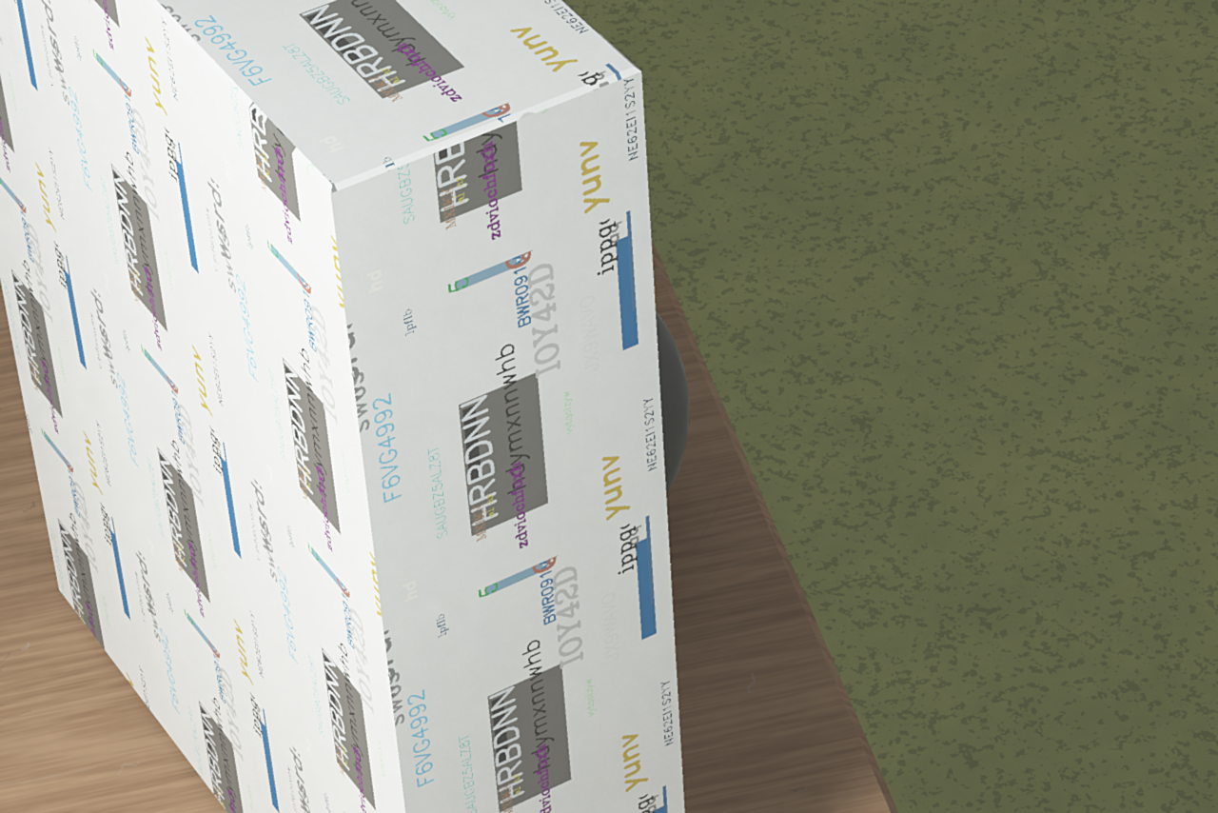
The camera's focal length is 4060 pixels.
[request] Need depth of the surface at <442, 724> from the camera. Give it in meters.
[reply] 0.67 meters.
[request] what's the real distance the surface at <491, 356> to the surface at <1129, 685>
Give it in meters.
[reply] 1.51 meters.
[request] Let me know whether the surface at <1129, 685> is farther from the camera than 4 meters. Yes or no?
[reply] No.
